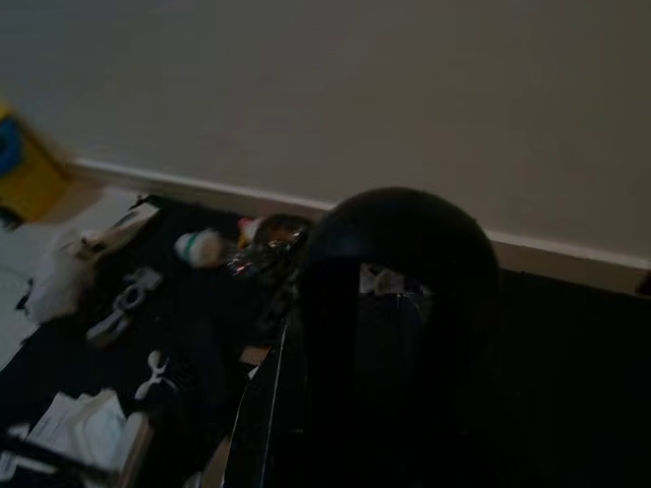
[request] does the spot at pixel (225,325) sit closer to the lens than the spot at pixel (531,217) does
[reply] no
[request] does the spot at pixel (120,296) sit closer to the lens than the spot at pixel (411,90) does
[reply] no
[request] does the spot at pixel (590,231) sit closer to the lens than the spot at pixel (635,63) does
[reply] no
